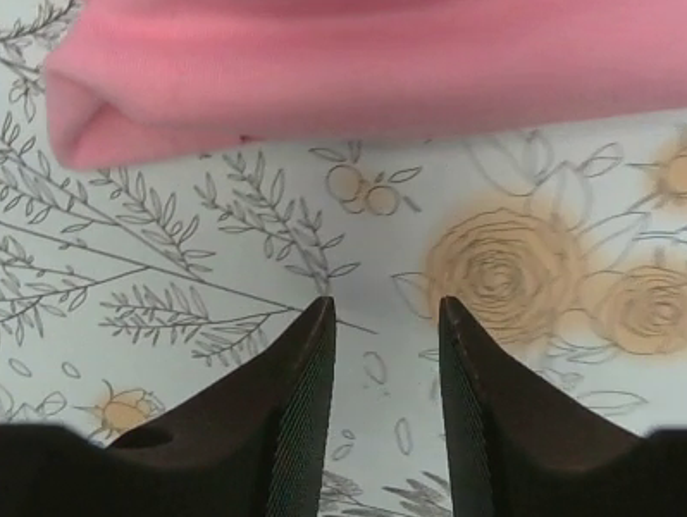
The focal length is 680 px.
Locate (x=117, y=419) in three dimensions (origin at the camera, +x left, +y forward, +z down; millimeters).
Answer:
(67, 210, 48)

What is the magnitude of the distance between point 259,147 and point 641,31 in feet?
0.302

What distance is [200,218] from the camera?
0.180m

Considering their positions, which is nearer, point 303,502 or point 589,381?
point 303,502

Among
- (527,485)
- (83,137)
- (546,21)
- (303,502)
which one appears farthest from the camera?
(83,137)

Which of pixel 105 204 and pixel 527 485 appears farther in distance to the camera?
pixel 105 204

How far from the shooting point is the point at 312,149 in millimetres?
168

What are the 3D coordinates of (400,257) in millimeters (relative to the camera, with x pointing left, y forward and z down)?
(-15, 177, 0)

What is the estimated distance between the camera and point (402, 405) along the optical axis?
0.196m

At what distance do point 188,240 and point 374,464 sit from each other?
86mm

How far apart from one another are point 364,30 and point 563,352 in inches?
4.07

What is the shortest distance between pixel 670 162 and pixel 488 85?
0.058 metres

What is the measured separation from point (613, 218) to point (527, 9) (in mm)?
63

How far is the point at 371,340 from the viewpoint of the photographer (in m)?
0.188

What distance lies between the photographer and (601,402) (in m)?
0.187

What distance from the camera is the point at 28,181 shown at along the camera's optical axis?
0.597 feet

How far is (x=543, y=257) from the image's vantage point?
0.564 feet

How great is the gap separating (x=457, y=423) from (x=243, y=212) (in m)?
0.093

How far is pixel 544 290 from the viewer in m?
0.176

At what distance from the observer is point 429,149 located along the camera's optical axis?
16.4cm

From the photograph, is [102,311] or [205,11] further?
[102,311]

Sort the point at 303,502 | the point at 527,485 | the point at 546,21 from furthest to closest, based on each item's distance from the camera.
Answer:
the point at 546,21 > the point at 303,502 > the point at 527,485

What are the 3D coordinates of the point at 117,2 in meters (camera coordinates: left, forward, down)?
(0.043, 0.130, -0.049)
